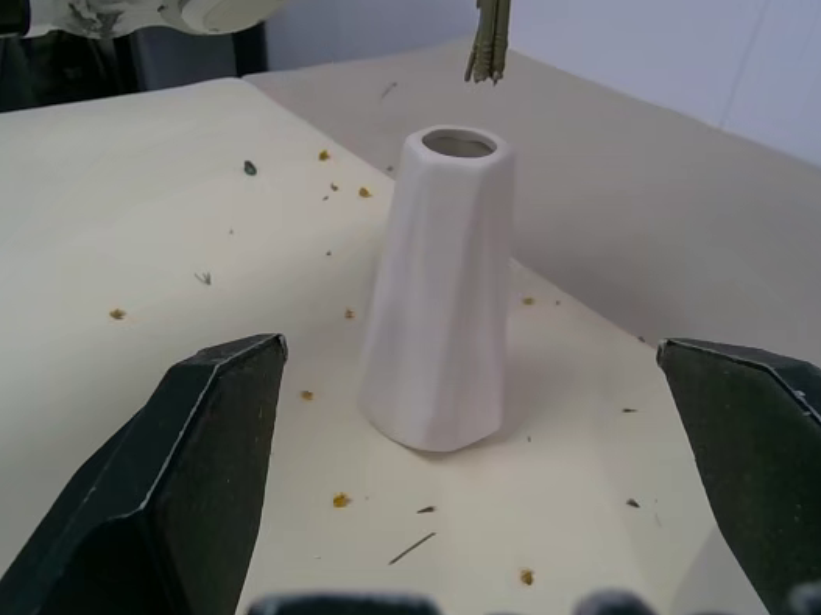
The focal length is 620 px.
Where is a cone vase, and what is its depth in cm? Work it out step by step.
Pixel: (443, 307)
Edges: (426, 450), (456, 127)
Size in pixels = √((456 − 426)² + (450 − 127)²) = 324 px
Actual size ≈ 14.8 cm
Depth = focal length × actual size / size in pixels = 620 × 14.8 / 324 = 28.3 cm
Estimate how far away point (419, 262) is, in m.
0.254
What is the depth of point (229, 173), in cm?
52.8
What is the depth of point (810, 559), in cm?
6.8
